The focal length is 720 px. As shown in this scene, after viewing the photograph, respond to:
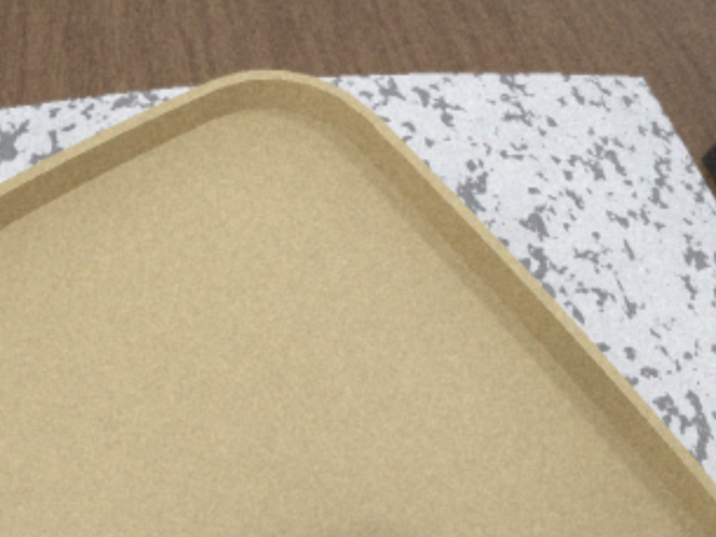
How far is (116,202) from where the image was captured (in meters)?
0.222

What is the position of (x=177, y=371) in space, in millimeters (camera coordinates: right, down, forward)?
(-52, 29, 198)

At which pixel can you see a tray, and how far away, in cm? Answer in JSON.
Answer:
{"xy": [170, 481], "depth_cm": 18.2}

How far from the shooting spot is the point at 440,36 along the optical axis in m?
1.382

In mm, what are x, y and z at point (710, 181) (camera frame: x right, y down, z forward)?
(731, -189, 1365)

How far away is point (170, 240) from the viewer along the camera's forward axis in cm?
22.0

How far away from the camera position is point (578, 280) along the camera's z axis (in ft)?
0.829

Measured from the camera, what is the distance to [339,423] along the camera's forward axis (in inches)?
7.94

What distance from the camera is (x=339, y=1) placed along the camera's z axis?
53.98 inches

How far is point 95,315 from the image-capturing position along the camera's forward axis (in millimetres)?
201

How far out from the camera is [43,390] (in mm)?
186
